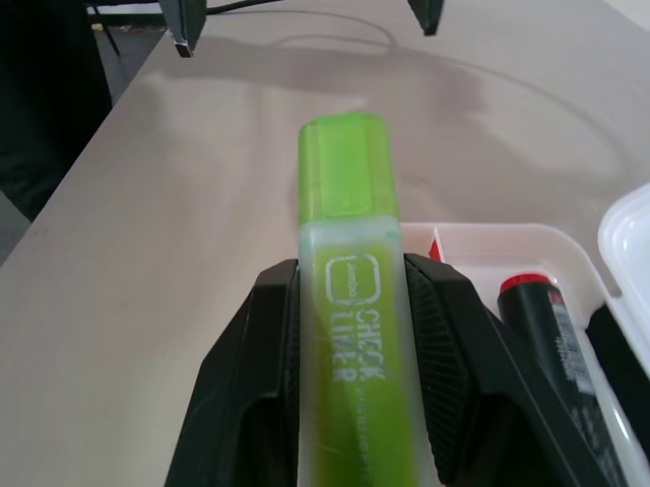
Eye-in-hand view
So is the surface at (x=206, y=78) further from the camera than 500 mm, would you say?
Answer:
no
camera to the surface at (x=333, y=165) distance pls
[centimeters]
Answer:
Depth: 10.2 cm.
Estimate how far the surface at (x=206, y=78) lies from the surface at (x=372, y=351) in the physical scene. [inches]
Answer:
My estimate is 9.2 in.
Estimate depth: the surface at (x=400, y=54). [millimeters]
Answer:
The camera is 270 mm from the surface at (x=400, y=54).
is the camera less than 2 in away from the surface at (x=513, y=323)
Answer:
no
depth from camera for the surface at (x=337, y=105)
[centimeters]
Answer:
I'd say 23.1 cm.
